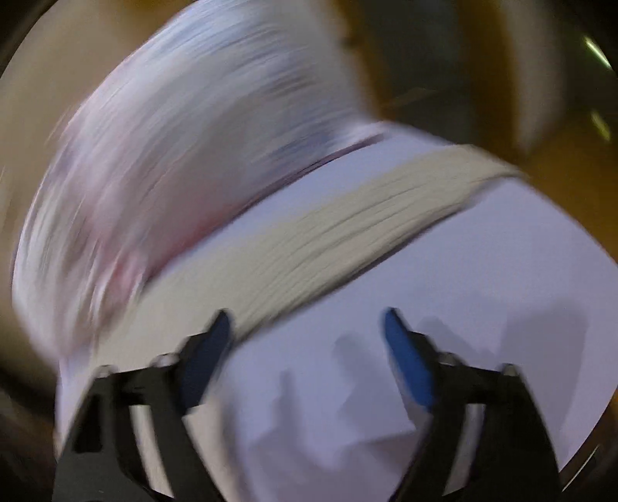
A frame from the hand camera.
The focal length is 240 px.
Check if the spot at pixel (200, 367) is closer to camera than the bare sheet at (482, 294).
Yes.
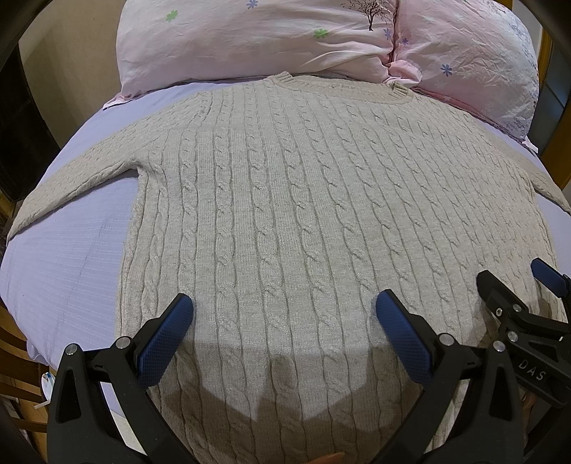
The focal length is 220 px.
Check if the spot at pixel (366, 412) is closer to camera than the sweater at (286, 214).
Yes.
